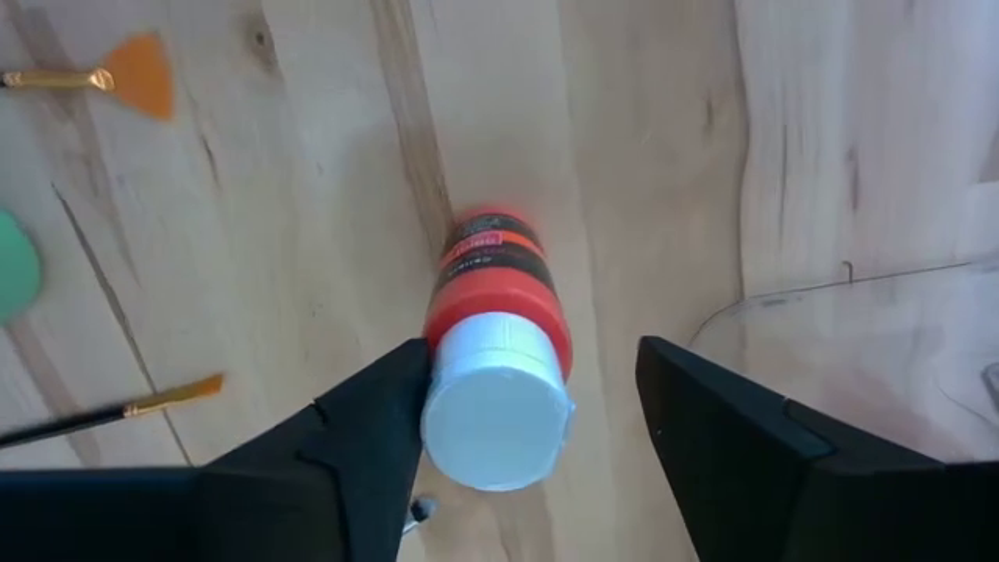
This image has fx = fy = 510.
Shift the hand to face the brush near x=130, y=77: how much over and up or down, in mm? Just the number. Count left and up as positive.
Answer:
127, 59
The white cap left of the gripper? Reply YES or NO.
Answer:
YES.
Tell me whether the jaws would still fall short of the brush near x=130, y=77 once pushed 50 millimetres along their axis. Reply YES or NO.
Answer:
YES.
